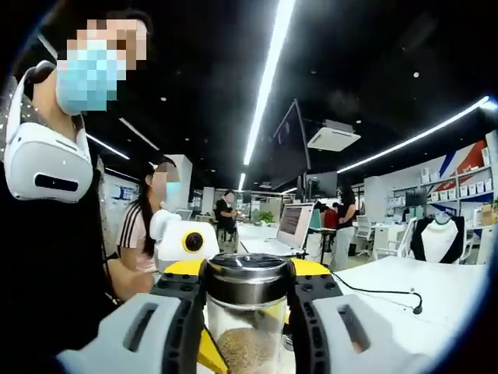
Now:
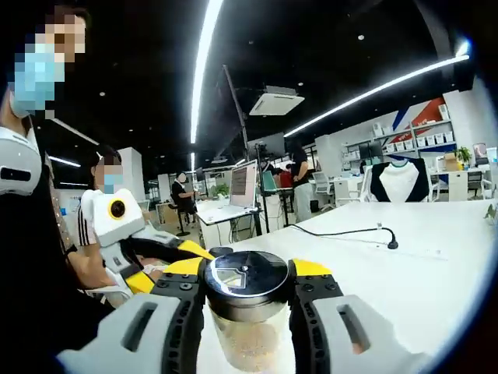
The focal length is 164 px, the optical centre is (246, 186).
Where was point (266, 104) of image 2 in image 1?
[323, 139]
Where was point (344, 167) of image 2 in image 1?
[387, 212]
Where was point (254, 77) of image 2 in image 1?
[314, 109]
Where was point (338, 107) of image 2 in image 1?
[390, 149]
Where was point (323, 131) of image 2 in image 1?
[374, 172]
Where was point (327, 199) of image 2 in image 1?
[366, 244]
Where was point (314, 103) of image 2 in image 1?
[369, 142]
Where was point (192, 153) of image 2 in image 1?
[243, 173]
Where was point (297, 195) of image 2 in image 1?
[338, 237]
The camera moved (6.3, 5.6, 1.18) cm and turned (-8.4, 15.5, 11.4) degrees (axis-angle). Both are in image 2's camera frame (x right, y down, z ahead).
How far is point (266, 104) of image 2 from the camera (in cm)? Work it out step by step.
Same point in image 1: (323, 139)
Lens distortion: too large to triangulate
Depth by eye ≈ 304.7 cm
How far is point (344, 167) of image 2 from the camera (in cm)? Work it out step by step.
Same point in image 1: (387, 212)
Lens distortion: too large to triangulate
Depth by eye ≈ 506.1 cm
